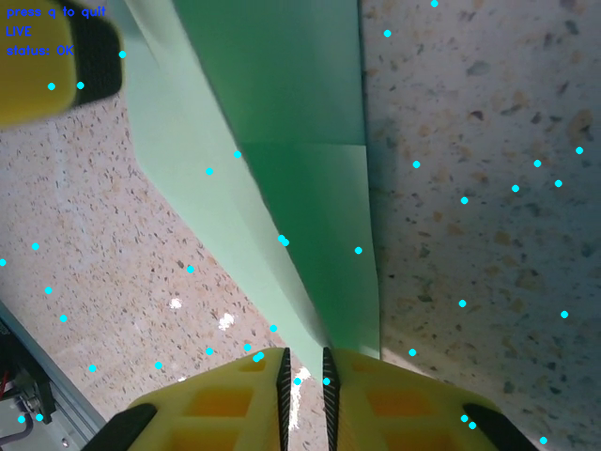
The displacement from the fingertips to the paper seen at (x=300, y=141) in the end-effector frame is 0.2 cm left, 5.3 cm up and 1.7 cm forward.
